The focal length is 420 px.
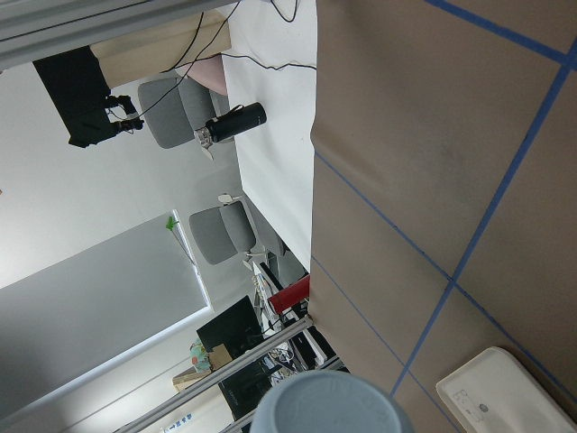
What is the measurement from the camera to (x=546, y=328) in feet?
1.856

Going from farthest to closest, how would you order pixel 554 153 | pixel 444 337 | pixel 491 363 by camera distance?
pixel 444 337
pixel 491 363
pixel 554 153

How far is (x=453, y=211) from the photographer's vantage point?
62.2 centimetres

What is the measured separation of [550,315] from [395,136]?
0.331 m

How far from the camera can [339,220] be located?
965 mm

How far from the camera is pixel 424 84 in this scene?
1.841 feet

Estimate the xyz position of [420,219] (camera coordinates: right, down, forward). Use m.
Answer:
(0.220, 0.008, 0.700)

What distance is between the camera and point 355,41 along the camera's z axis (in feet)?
2.102

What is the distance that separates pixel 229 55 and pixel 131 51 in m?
0.321

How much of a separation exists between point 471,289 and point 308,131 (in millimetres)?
628

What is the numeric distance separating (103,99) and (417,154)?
0.978 m

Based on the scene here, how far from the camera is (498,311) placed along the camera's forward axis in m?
0.635

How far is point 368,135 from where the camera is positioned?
72.3 cm

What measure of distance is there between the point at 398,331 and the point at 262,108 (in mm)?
781

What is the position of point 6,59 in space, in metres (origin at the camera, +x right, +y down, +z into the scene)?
(-0.314, -0.173, 0.460)

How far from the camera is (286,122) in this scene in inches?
48.37

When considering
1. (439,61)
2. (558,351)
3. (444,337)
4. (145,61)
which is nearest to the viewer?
(439,61)

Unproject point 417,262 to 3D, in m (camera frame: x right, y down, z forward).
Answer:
(0.235, 0.086, 0.765)

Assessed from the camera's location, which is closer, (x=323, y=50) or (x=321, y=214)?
(x=323, y=50)

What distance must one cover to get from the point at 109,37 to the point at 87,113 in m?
0.808

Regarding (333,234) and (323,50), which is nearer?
(323,50)

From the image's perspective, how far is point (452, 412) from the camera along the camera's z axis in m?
0.899
